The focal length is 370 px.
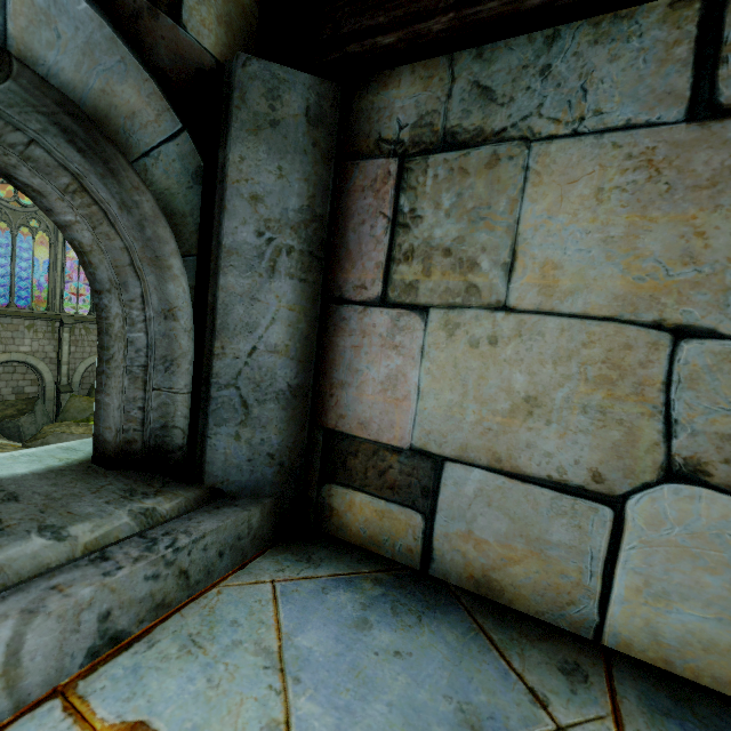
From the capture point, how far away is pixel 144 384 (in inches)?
43.2

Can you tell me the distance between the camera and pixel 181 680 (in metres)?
0.68

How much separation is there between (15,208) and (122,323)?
96.5 ft

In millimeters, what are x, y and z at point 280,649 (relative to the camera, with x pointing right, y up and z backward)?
(-179, -596, -768)

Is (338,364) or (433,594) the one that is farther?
(338,364)

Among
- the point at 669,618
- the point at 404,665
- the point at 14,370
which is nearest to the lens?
the point at 404,665

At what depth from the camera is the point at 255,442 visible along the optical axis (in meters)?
1.10

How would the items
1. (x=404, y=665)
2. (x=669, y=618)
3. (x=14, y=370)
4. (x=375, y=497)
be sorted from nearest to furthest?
1. (x=404, y=665)
2. (x=669, y=618)
3. (x=375, y=497)
4. (x=14, y=370)

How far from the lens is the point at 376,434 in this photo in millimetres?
1142

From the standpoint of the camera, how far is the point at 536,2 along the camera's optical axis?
852 mm

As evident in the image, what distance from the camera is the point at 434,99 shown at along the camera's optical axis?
1.04m

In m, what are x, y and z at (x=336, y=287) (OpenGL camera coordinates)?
(-0.10, 0.26, -1.20)

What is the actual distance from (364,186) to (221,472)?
975 millimetres

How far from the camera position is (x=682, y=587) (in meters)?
0.81

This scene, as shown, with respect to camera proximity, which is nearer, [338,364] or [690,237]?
[690,237]

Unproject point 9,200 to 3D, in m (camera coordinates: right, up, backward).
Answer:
(-20.31, 9.42, -20.86)

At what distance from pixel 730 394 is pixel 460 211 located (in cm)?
74

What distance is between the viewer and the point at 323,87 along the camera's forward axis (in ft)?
3.45

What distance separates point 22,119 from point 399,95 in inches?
36.4

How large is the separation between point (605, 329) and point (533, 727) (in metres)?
0.81

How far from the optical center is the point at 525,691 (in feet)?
2.40

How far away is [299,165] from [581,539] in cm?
125

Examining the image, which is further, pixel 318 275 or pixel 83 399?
pixel 83 399
